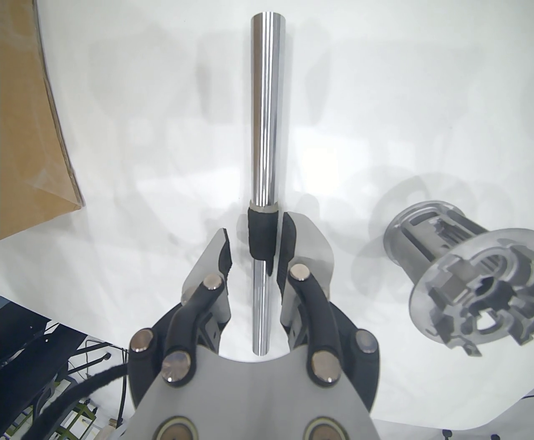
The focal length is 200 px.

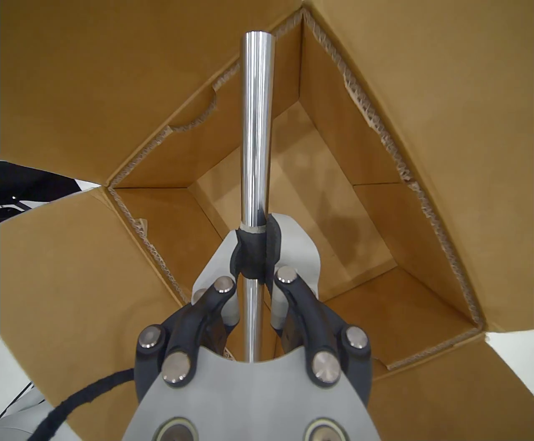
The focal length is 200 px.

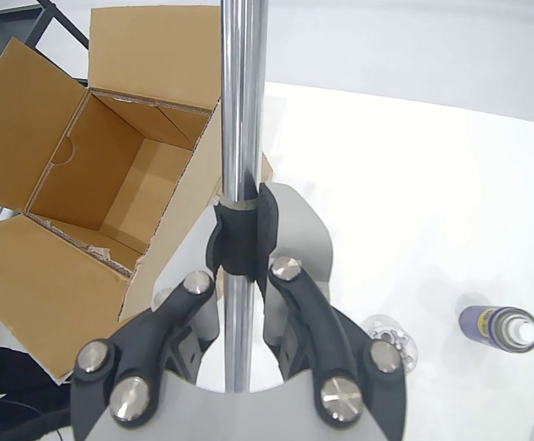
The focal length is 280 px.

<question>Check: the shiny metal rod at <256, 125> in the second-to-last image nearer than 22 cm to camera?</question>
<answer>yes</answer>
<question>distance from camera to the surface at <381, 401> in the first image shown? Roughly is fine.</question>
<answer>18 cm</answer>
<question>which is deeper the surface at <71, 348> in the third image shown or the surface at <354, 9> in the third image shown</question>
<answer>the surface at <354, 9> in the third image shown</answer>
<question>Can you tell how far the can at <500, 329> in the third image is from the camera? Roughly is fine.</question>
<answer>29 cm</answer>
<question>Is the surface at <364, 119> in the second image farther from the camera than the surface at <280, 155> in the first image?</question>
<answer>yes</answer>
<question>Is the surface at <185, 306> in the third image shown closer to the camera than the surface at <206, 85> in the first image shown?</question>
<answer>yes</answer>
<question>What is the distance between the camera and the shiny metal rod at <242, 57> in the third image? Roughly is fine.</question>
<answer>9 cm</answer>
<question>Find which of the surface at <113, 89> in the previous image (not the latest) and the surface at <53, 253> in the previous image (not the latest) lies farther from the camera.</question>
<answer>the surface at <53, 253> in the previous image (not the latest)</answer>
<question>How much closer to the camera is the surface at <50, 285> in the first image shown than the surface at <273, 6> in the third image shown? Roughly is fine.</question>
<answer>116 cm</answer>
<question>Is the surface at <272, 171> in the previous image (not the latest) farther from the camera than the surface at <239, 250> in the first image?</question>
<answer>yes</answer>
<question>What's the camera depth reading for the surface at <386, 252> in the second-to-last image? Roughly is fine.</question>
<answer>30 cm</answer>
